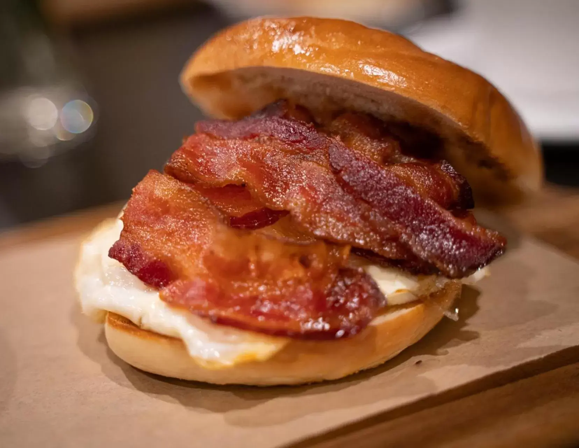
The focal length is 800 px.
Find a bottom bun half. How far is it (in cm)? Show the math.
Position in the image: (293, 353)
Edges: (119, 356), (437, 321)
Size in the image = √((437 − 119)² + (356 − 321)²) = 320 px
True size ≈ 8.8 cm
Distance from the camera = focal length × true size / size in the image = 800 × 8.8 / 320 = 22.0 cm
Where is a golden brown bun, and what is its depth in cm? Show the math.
Position in the image: (371, 90)
Edges: (207, 43), (536, 148)
Size in the image = √((536 − 207)² + (148 − 43)²) = 345 px
True size ≈ 10.7 cm
Distance from the camera = focal length × true size / size in the image = 800 × 10.7 / 345 = 24.8 cm
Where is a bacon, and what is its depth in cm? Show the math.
Position in the image: (343, 190)
Edges: (188, 139), (503, 245)
Size in the image = √((503 − 188)² + (245 − 139)²) = 332 px
True size ≈ 9.6 cm
Distance from the camera = focal length × true size / size in the image = 800 × 9.6 / 332 = 23.1 cm
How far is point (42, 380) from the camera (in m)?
0.236
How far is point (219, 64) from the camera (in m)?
0.261
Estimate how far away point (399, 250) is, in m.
0.225
